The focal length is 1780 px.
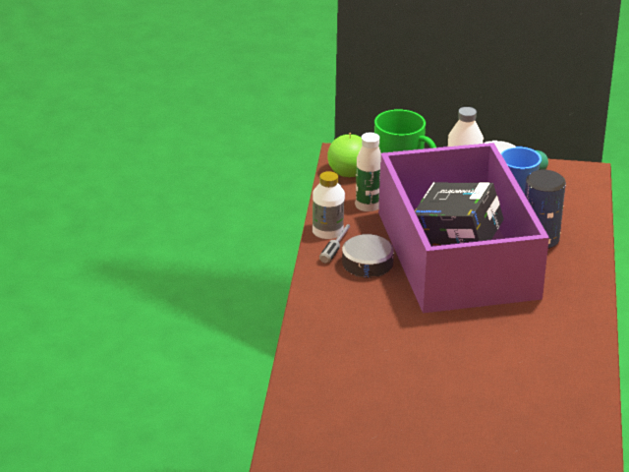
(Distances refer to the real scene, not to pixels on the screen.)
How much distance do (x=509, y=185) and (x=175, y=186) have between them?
74.61 inches

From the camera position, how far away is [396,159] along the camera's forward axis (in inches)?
119.19

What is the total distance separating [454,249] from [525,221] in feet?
0.56

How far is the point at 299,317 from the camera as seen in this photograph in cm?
283.4

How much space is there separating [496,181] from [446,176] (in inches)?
3.53

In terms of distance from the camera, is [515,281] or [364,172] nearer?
[515,281]

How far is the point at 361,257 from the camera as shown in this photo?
114.78 inches

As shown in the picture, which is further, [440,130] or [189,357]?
[189,357]

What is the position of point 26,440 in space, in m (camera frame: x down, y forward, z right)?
(0.441, 3.860, -0.624)

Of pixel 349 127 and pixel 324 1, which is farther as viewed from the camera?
pixel 324 1

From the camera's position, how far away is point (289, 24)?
5524mm

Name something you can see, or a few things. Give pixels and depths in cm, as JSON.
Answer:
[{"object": "box", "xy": [460, 212], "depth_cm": 286.0}, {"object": "can", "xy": [546, 201], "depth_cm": 294.6}]

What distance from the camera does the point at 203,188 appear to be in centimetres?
472.2

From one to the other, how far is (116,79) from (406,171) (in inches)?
91.20

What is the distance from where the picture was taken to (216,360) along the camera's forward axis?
4.10 metres

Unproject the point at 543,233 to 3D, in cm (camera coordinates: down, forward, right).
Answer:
(-0.4, 282.7, 36.4)

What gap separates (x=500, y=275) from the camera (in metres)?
2.84

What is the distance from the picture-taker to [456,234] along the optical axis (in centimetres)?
288.0
